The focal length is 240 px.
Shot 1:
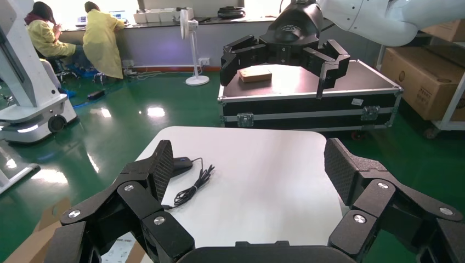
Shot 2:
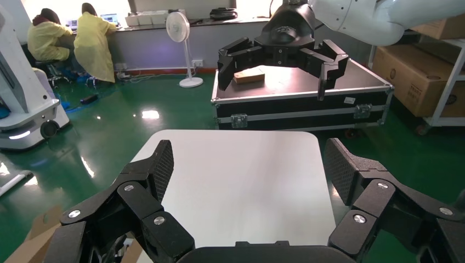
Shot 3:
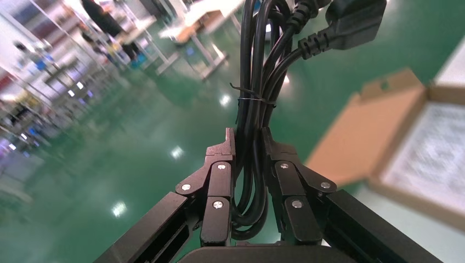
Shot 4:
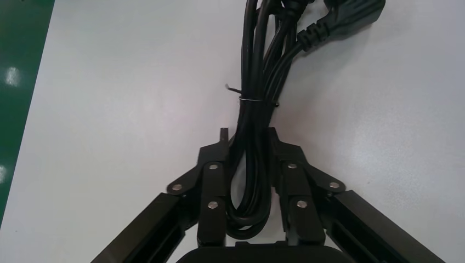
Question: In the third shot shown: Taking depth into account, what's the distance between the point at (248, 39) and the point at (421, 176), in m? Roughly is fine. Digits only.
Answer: 0.4

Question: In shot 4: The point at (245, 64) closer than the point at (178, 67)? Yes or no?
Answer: yes

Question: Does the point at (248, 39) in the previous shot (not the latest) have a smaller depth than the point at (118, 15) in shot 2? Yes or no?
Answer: yes

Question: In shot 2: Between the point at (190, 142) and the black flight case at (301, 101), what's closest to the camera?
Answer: point at (190, 142)

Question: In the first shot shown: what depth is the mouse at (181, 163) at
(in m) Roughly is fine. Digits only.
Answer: 0.7

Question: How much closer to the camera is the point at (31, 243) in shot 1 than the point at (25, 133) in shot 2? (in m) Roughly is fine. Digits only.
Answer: 1.7

